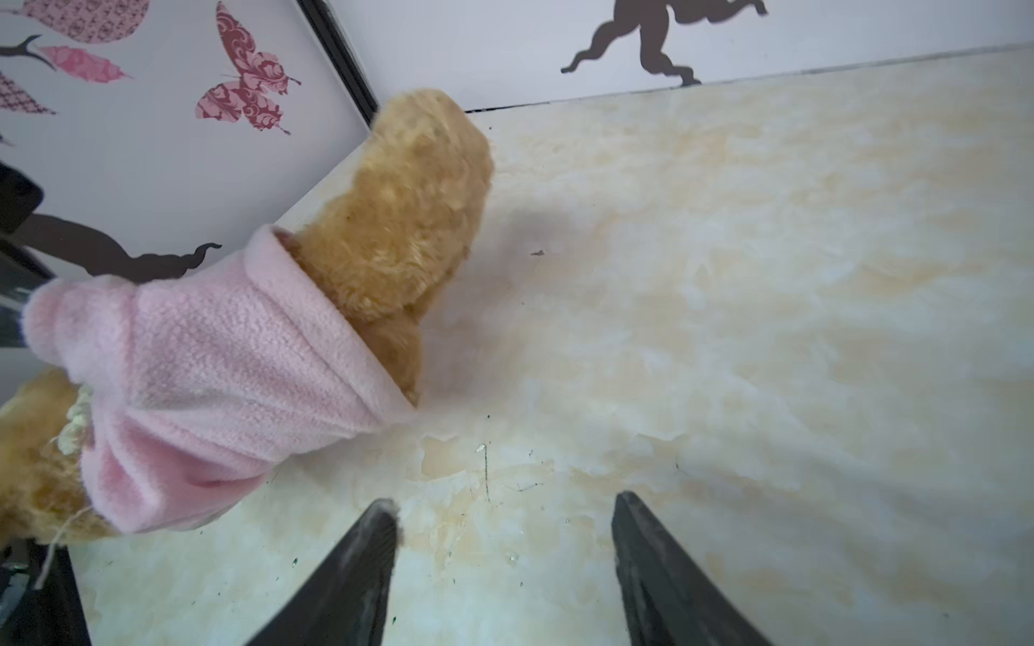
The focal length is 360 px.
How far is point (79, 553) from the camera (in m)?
0.315
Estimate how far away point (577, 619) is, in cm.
17.8
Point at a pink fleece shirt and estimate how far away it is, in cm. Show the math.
Location: (231, 373)
Endpoints: (92, 418), (328, 300)
Apparent size = sqrt((328 - 92)**2 + (418 - 300)**2) = 264 px
Actual size ~ 11.1 cm
Distance = focal length * actual size / apparent size = 360 * 11.1 / 264 = 15.1 cm
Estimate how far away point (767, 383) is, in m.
0.214
